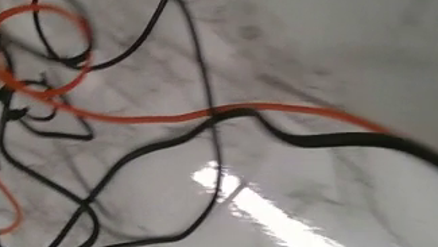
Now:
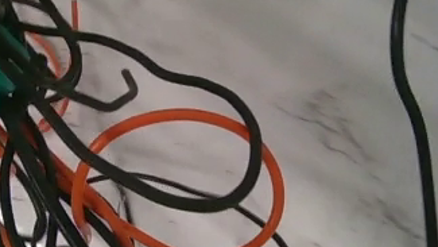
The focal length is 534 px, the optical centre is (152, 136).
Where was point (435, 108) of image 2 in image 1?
out of view
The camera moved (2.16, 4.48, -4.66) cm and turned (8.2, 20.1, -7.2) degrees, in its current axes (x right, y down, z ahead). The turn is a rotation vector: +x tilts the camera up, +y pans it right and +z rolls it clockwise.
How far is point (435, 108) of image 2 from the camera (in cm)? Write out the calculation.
Same point in image 1: out of view, so can't triangulate
Depth ≈ 15.8 cm
